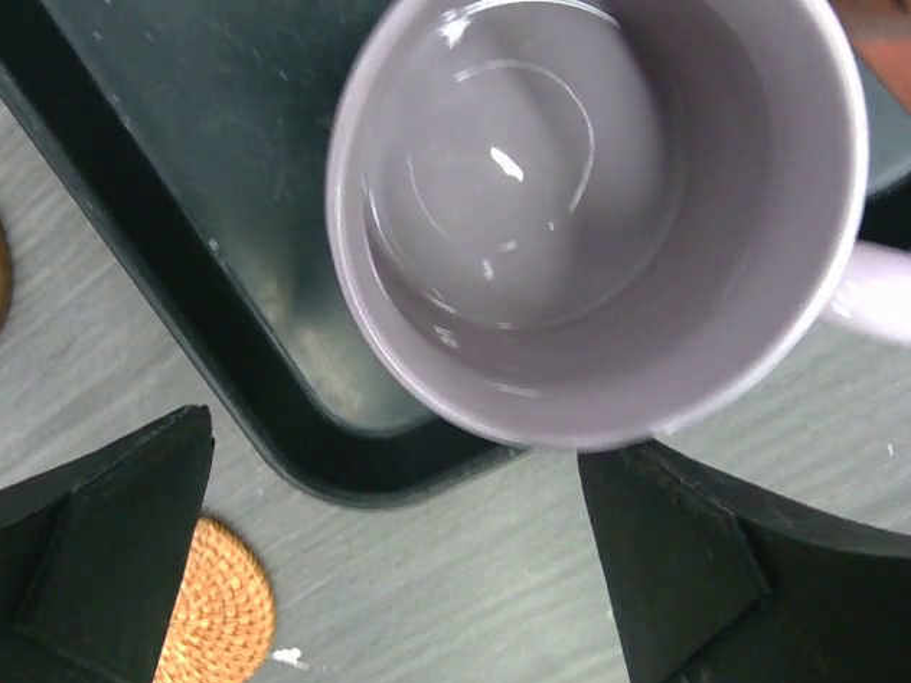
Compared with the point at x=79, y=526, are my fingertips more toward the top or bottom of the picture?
top

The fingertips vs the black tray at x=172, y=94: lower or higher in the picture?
lower

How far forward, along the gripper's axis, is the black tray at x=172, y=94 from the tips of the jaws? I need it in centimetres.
about 8.9 cm

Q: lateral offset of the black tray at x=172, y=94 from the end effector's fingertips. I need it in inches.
left: 2.5 in

